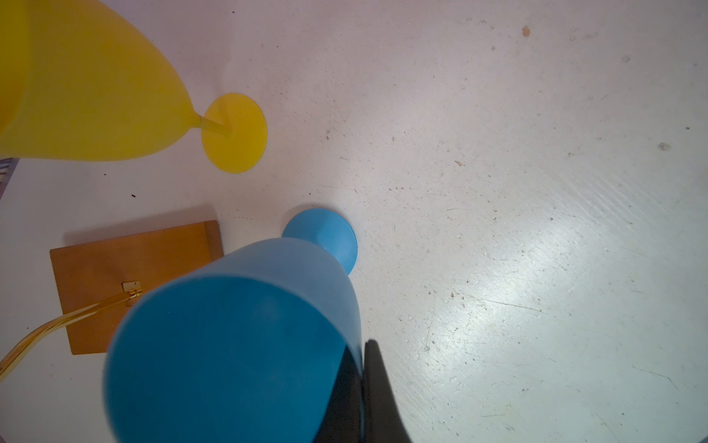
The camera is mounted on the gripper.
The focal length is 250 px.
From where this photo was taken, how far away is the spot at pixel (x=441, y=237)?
approximately 229 millimetres
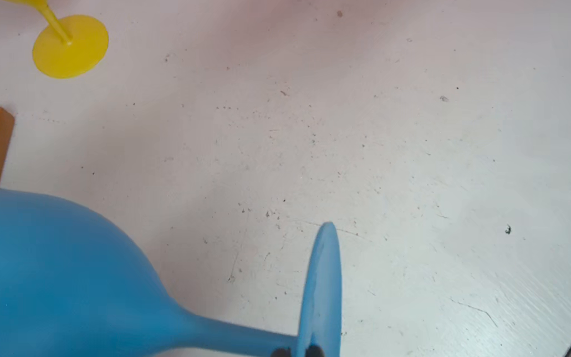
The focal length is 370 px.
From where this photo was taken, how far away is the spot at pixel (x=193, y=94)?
approximately 355 millimetres
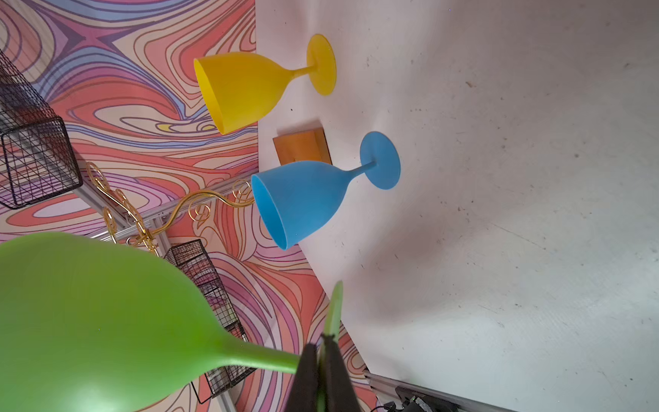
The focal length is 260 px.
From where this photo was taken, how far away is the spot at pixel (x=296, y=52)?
approximately 416 millimetres
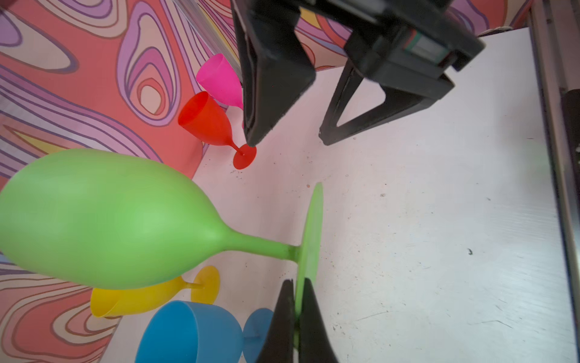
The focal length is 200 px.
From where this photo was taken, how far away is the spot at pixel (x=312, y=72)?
approximately 74 millimetres
